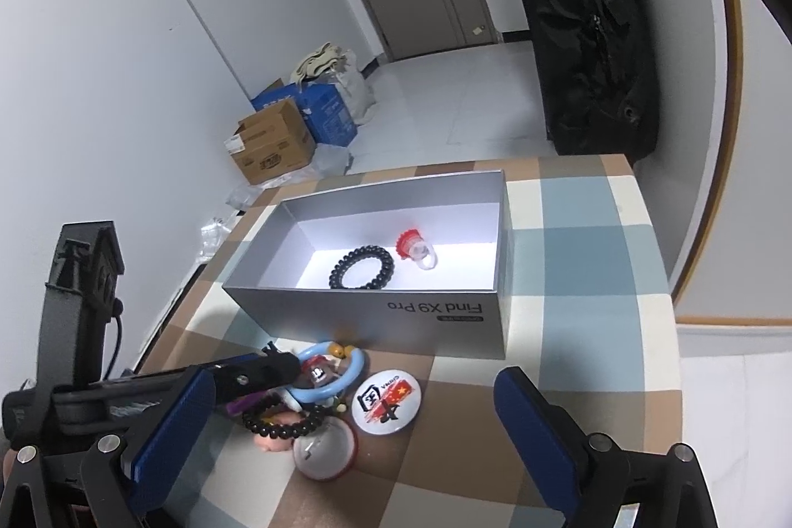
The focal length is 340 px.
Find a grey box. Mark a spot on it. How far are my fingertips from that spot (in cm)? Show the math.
Where the fingertips would meet: pixel (359, 364), depth ≈ 12.9 cm
Grey box: pixel (453, 309), depth ≈ 15.5 cm
Forward = object depth - fingertip depth = 15.5 - 12.9 = 2.6 cm
Right of the fingertips ≈ 4.4 cm
Down from the fingertips ≈ -1.8 cm
Total distance = √(forward² + right² + down²) = √(2.6² + 4.4² + (-1.8)²) = 5.4 cm
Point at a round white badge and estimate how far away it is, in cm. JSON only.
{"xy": [385, 404], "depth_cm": 18.2}
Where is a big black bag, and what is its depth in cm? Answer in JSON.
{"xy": [589, 30], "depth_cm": 24.7}
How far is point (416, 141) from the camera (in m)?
1.253
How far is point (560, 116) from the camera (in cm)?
38.4
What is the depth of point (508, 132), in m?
1.074
